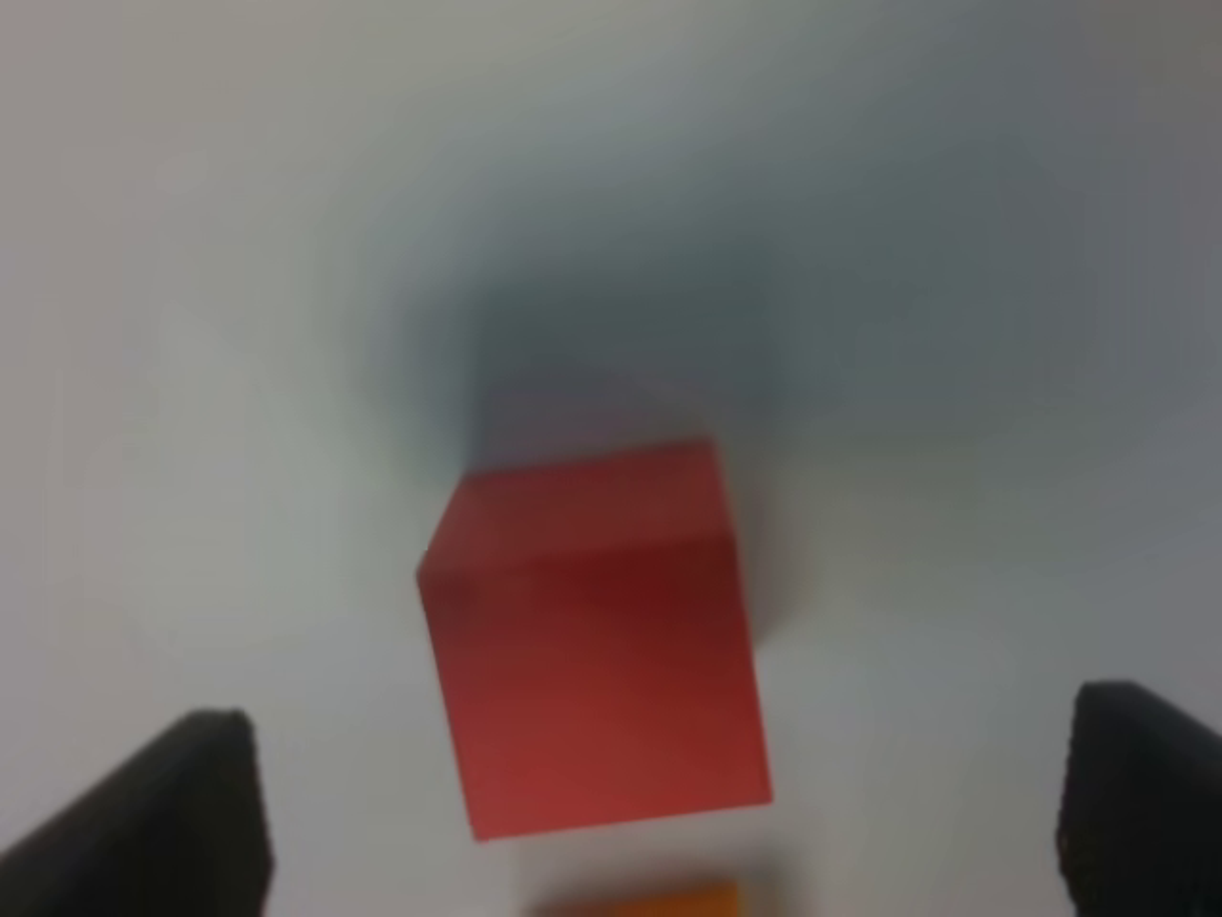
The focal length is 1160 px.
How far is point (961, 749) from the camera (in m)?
0.207
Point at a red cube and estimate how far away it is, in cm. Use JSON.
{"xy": [594, 640], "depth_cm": 15.0}
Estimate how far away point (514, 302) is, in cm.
18.7
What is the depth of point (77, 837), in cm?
9.1
